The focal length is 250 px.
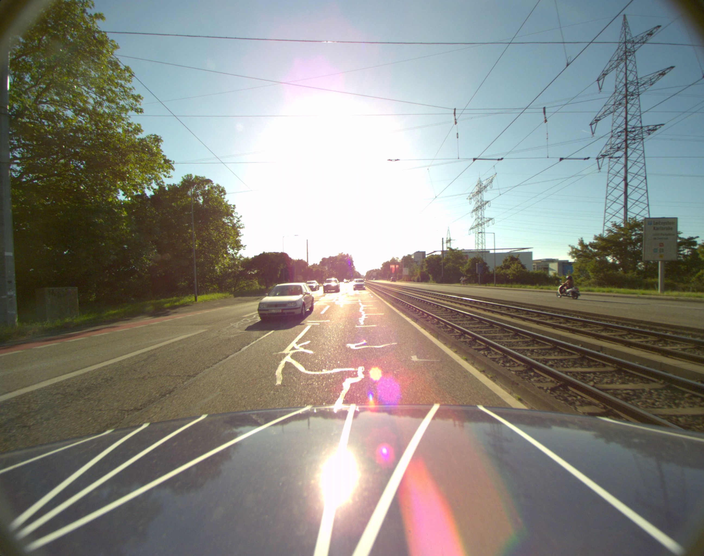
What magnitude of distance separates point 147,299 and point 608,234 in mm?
53761

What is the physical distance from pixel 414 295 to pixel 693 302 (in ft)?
51.0

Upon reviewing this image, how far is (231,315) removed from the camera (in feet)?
41.9

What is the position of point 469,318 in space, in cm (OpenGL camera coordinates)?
(465, -150, -992)

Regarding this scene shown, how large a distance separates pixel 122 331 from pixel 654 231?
108ft

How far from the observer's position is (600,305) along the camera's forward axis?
12804 mm

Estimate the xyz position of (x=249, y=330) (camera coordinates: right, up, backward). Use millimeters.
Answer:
(-3580, -1704, -8530)

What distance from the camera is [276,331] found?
8150 mm

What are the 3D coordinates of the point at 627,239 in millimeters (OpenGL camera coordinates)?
(33150, 4999, -29905)

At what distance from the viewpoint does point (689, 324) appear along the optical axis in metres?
7.78

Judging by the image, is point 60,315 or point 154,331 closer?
point 154,331

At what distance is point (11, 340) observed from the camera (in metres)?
8.17

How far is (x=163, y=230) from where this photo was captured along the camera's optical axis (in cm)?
2099

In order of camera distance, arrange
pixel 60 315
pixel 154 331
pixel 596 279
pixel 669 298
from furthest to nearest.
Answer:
pixel 596 279, pixel 669 298, pixel 60 315, pixel 154 331

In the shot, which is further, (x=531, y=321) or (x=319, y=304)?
(x=319, y=304)

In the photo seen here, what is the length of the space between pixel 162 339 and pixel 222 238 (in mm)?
18071

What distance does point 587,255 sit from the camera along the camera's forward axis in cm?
3249

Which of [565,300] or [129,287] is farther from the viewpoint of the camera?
[129,287]

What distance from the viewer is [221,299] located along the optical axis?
20564mm

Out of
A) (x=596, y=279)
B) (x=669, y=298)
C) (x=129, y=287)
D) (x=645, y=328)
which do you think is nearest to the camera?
(x=645, y=328)

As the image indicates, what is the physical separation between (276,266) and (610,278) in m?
40.1

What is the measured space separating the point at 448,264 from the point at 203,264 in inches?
2090

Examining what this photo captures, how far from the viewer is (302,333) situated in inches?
305
